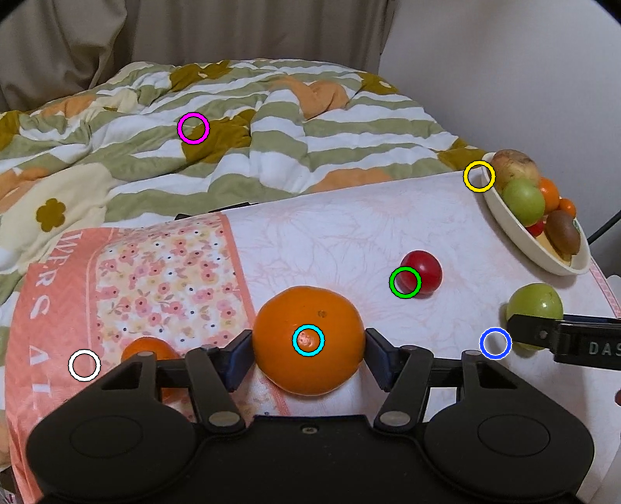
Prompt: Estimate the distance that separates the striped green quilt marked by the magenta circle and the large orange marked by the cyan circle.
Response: 0.618 m

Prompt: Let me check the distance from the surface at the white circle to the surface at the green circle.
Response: It's about 0.224 m.

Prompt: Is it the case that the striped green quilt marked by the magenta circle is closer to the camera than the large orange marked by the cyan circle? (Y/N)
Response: N.

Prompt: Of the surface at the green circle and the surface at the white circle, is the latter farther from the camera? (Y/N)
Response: N.

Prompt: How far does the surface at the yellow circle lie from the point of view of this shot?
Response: Roughly 0.322 m from the viewpoint.

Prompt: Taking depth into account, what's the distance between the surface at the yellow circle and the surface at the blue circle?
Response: I'd say 0.236 m.

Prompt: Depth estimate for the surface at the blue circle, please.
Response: It's roughly 0.193 m from the lens.

